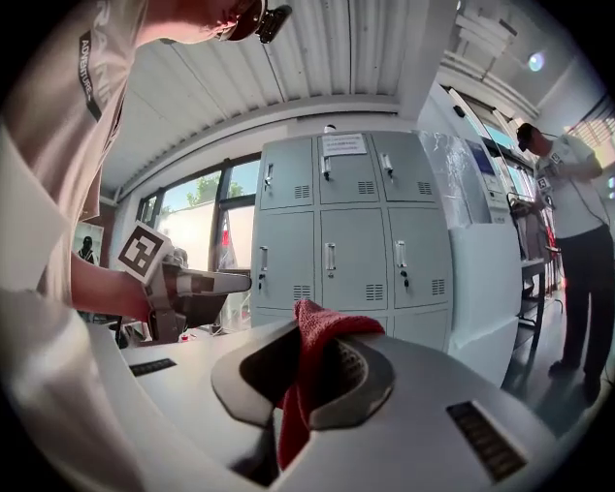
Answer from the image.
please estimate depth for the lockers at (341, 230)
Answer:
I'd say 59.9 cm.
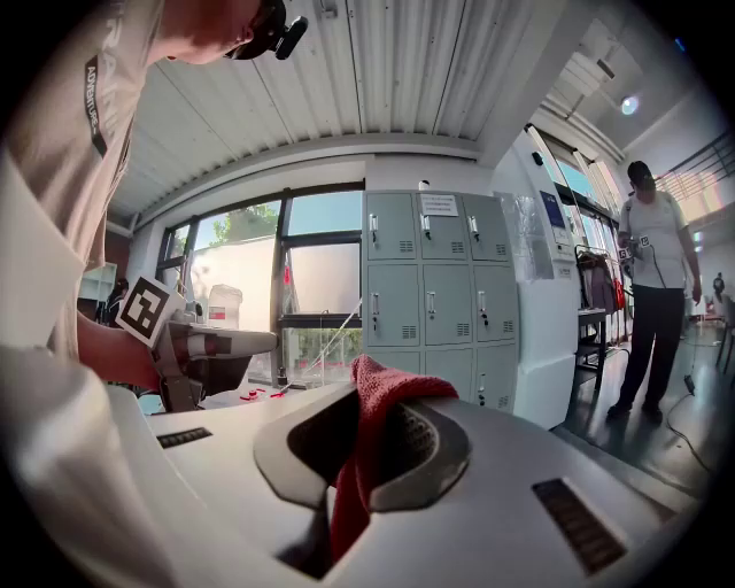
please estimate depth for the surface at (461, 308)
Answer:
I'd say 85.5 cm.
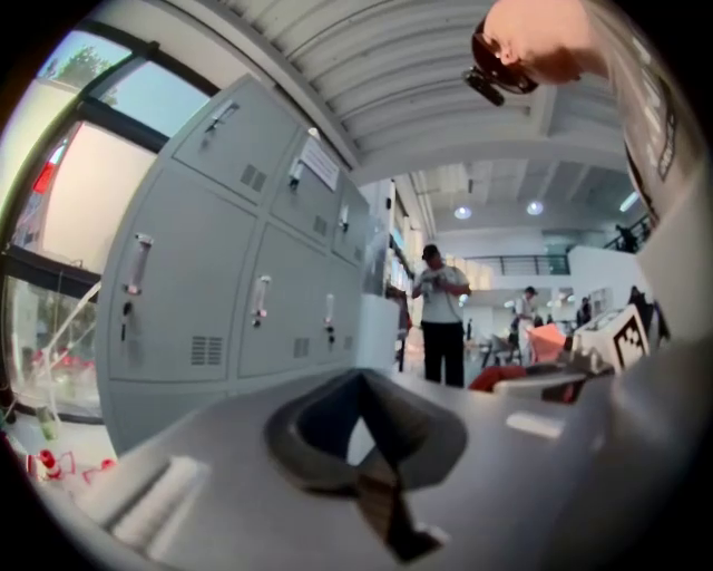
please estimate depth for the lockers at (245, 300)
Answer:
I'd say 37.5 cm.
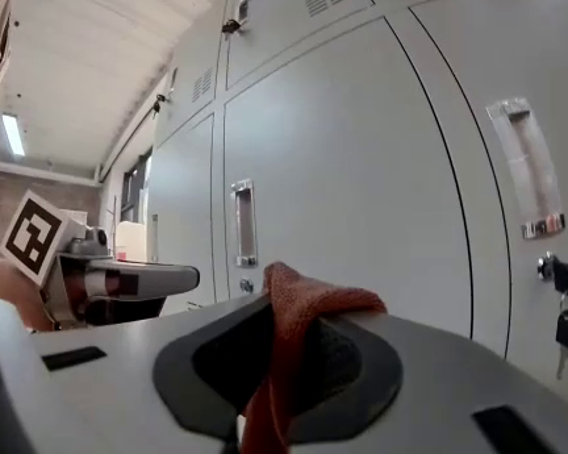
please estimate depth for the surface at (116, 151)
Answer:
I'd say 248.1 cm.
